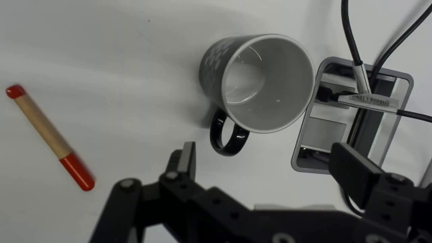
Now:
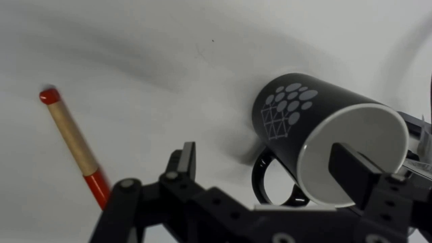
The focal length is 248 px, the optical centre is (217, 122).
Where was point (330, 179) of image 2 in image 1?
[269, 115]
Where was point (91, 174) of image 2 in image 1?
[65, 157]
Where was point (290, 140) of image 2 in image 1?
[217, 81]
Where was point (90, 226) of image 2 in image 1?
[76, 210]
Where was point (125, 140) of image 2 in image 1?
[91, 122]
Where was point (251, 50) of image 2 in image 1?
[185, 23]
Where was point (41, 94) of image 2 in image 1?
[7, 89]
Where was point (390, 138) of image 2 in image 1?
[301, 65]
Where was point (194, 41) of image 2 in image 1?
[133, 23]
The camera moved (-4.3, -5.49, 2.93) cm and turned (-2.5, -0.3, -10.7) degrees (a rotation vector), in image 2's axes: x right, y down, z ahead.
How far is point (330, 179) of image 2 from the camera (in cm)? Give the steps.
In image 1: (269, 115)
Lens distortion: small
Corrected for the turn = (269, 115) rotated by (2.5, 0.3, 10.7) degrees = (272, 114)
Disparity in y = 114 − 179 = -65 px
Pixels from centre = 114 − 122 = -8 px
Depth = (focal length × move down − pixels from centre × move ahead) / disparity = (248 × (-5.49) − (-8) × 2.93) / (-65) = (-1361.52 − (-23.44)) / (-65) = -1338.08 / (-65) = 20.6 cm
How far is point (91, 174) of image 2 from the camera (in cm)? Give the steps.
In image 1: (65, 157)
Lens distortion: small
Corrected for the turn = (65, 157) rotated by (2.5, 0.3, 10.7) degrees = (64, 118)
Disparity in y = 118 − 174 = -56 px
Pixels from centre = 118 − 122 = -4 px
Depth = (focal length × move down − pixels from centre × move ahead) / disparity = (248 × (-5.49) − (-4) × 2.93) / (-56) = (-1361.52 − (-11.72)) / (-56) = -1349.8 / (-56) = 24.1 cm
